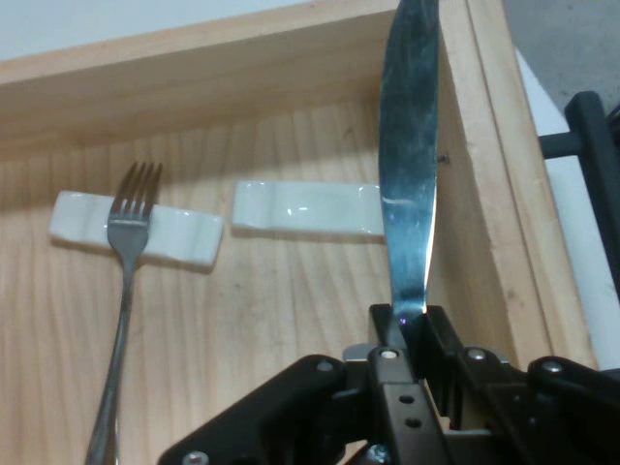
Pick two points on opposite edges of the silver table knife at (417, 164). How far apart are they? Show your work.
Actual size ≈ 1.8 cm
Opposite edges: (379, 164), (438, 164)
Apparent size = 438 - 379 = 59 px
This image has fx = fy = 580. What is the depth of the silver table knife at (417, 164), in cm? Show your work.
Distance from the camera = focal length * actual size / apparent size = 580 * 1.8 / 59 = 17.7 cm
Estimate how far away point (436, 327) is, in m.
0.160
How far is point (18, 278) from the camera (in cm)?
39.0
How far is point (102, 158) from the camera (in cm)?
40.5
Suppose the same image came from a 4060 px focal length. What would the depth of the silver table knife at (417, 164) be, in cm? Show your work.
Distance from the camera = focal length * actual size / apparent size = 4060 * 1.8 / 59 = 123.9 cm
